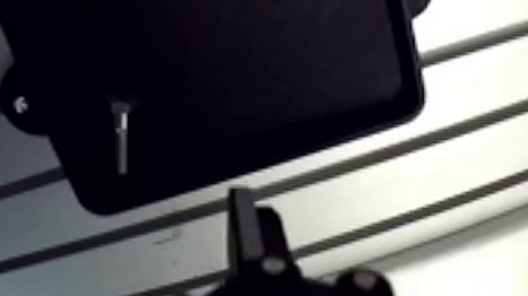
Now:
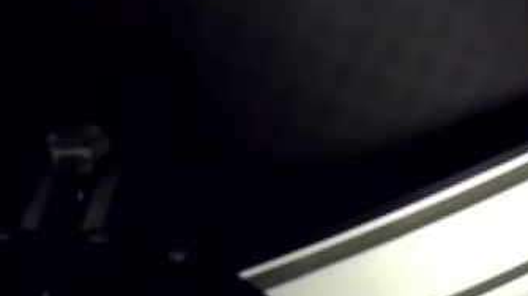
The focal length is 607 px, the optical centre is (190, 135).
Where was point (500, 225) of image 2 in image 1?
[377, 184]
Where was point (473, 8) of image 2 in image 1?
[354, 47]
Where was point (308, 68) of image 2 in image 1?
[261, 72]
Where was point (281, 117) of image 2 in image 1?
[245, 97]
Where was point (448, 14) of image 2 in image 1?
[339, 49]
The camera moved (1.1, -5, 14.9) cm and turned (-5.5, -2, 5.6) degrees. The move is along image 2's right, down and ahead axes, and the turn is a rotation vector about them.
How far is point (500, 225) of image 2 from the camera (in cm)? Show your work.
In image 1: (377, 184)
Lens distortion: too large to triangulate
Depth ≈ 20.3 cm
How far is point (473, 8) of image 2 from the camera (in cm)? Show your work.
In image 1: (354, 47)
Lens distortion: too large to triangulate
Depth ≈ 15.8 cm
